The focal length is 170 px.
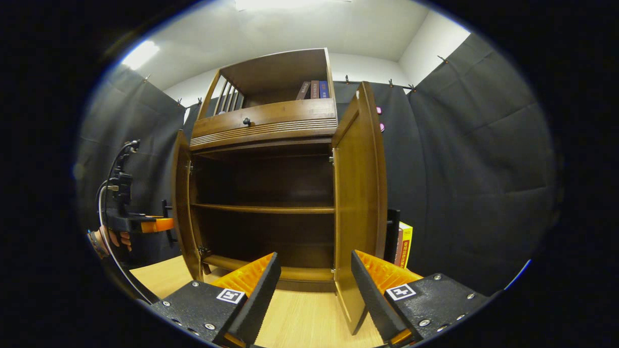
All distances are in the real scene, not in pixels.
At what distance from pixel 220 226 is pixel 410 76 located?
7.879 ft

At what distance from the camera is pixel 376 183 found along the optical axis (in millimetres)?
165

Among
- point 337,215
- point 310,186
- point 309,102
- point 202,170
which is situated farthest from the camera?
point 310,186

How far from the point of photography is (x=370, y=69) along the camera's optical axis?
1395 millimetres

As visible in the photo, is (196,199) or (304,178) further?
(304,178)

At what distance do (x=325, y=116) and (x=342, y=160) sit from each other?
21.1 centimetres

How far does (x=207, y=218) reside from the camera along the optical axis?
1.985 feet

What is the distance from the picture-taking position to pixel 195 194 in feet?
1.767

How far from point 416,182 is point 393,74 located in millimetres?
1537

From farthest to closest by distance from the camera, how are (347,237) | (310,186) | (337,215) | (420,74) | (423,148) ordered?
(420,74), (423,148), (310,186), (337,215), (347,237)

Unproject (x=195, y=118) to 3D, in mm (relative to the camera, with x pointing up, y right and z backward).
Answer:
(608, -1082, -1167)

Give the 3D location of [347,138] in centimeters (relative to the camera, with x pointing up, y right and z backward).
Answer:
(7.8, 7.3, -30.1)

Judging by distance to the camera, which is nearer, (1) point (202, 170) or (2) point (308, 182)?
(1) point (202, 170)

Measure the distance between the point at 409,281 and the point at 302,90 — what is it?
2.945 ft

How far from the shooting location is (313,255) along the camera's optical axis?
25.57 inches

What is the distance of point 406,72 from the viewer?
135.5 centimetres

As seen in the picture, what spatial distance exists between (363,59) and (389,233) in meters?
2.246

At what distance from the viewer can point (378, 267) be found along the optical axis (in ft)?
0.324

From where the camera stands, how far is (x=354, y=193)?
26.0cm

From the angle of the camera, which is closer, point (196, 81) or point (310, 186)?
point (310, 186)

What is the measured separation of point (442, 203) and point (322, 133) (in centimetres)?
91.5

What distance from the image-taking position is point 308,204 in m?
0.786

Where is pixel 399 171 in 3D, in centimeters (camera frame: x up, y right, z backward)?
(2.3, 58.6, -93.7)
